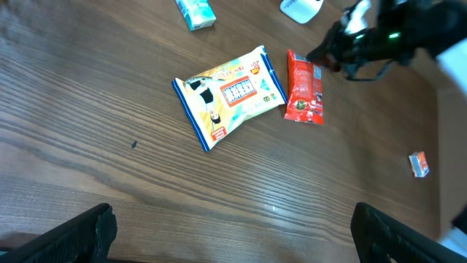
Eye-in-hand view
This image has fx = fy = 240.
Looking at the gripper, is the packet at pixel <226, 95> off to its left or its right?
left
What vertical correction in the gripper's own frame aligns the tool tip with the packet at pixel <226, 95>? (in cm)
down 6.0 centimetres
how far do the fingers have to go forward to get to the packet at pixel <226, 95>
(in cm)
about 35.3 centimetres
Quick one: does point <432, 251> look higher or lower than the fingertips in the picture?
lower
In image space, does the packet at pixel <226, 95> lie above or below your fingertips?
above
